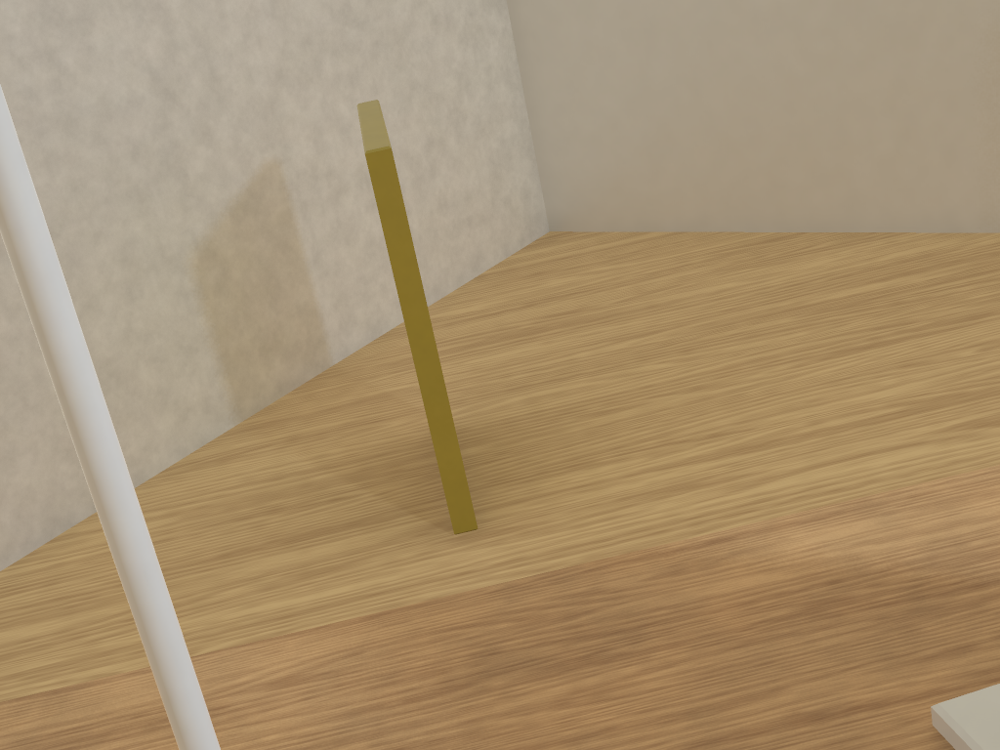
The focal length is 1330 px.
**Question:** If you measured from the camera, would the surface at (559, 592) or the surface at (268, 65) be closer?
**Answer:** the surface at (559, 592)

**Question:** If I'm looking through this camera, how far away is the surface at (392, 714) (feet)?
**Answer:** ~1.8 feet

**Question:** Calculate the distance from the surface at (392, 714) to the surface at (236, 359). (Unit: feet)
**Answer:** ~9.3 feet

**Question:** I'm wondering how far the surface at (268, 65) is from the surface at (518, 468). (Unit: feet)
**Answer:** ~4.2 feet

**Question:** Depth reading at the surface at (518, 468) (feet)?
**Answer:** ~9.2 feet

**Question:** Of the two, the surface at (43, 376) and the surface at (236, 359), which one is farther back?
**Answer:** the surface at (236, 359)

